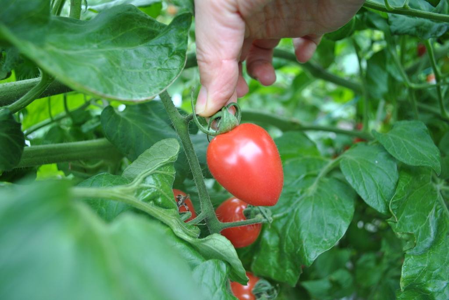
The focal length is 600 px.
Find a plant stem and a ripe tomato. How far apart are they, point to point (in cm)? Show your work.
Plant stem: pixel (191, 163), depth ~ 30.0 cm
Ripe tomato: pixel (247, 164), depth ~ 28.7 cm
Gap in the image plane ~ 2.7 cm
Depth gap = 30.0 - 28.7 = 1.3 cm
Total distance = sqrt(gap in the image plane**2 + depth gap**2) = sqrt(2.7**2 + 1.3**2) = 3.0 cm
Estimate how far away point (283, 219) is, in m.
0.36
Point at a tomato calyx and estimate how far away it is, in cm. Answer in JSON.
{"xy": [220, 119], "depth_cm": 31.1}
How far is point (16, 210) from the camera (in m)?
0.20
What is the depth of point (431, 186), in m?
0.35
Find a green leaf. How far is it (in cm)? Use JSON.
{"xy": [302, 224], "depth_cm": 34.4}
